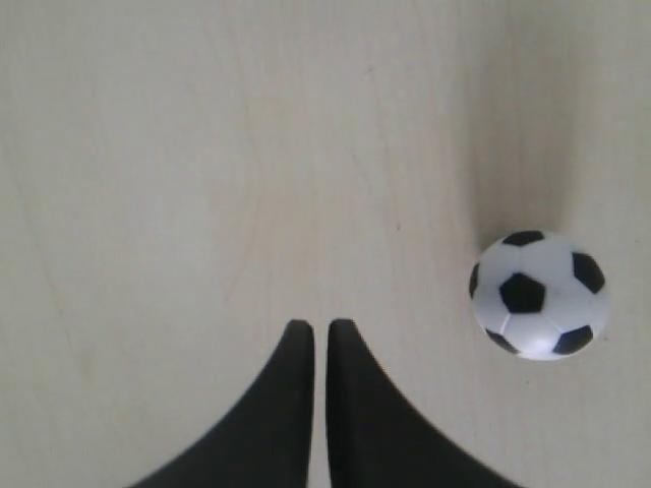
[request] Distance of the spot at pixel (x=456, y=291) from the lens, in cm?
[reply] 16 cm
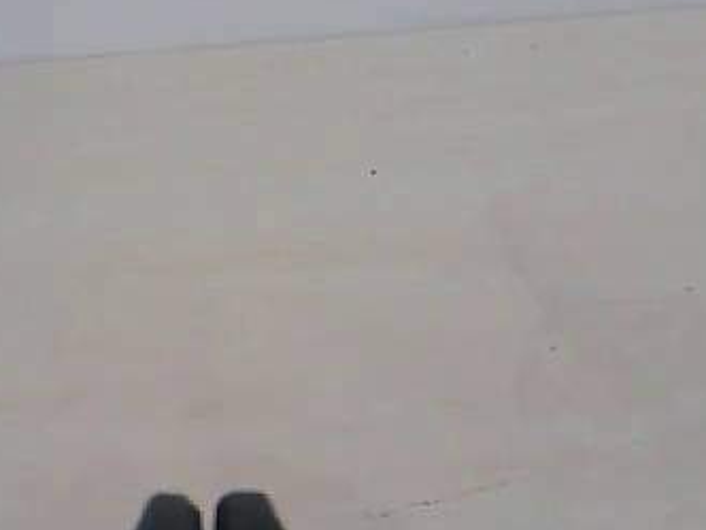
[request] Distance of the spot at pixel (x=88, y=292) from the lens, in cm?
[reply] 45 cm
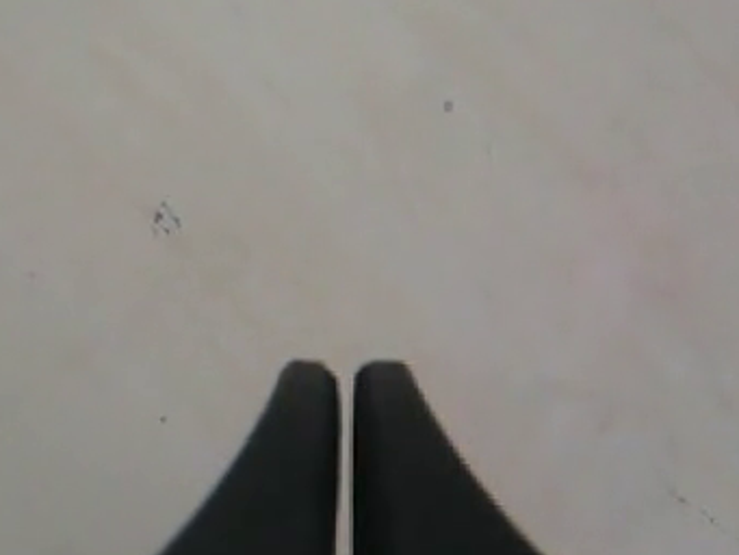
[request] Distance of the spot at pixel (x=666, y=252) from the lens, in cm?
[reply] 45 cm
